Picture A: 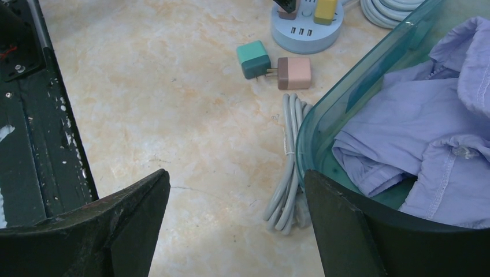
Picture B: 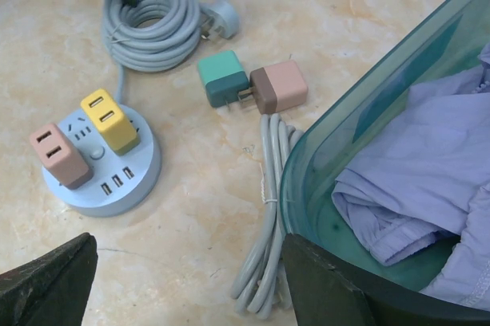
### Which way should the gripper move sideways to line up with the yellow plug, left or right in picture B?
Left

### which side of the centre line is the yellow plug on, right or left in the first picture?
Right

